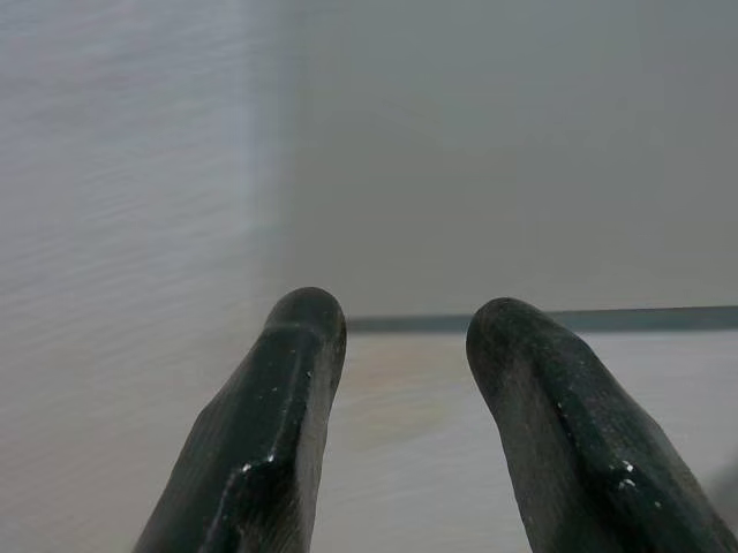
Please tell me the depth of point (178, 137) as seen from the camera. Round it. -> About 5 in.
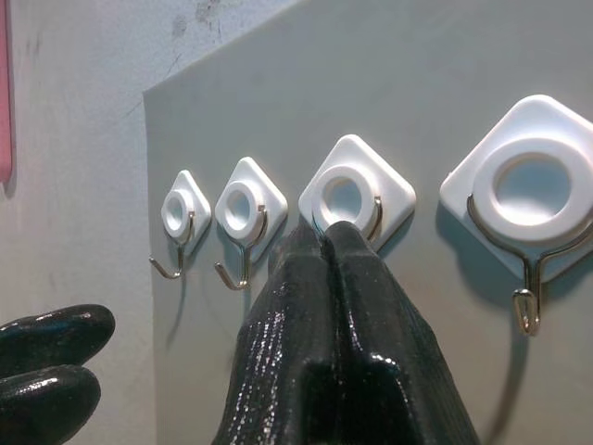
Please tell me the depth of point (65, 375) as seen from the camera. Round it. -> About 4 in.
